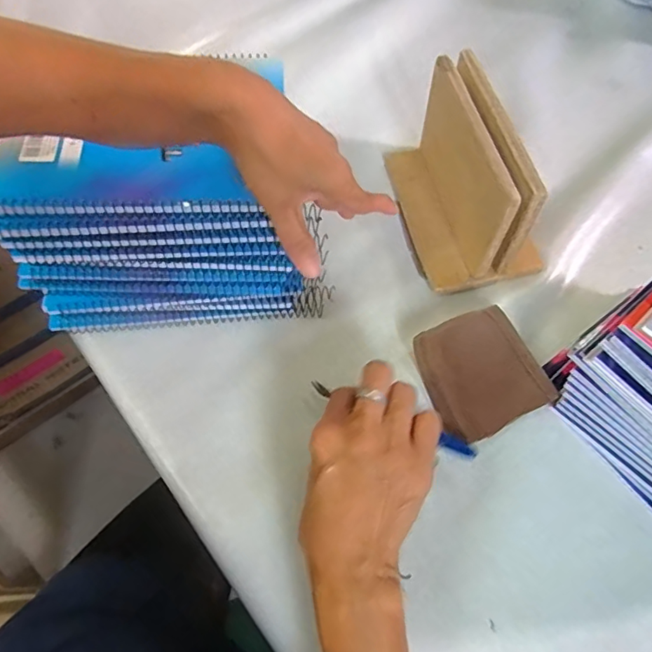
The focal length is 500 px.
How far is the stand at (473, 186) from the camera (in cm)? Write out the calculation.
Opposite edges: (440, 56), (512, 278)
Actual size ≈ 19.3 cm
Apparent size = √((512 − 440)² + (278 − 56)²) = 233 px
Depth = focal length × actual size / apparent size = 500 × 19.3 / 233 = 41.4 cm
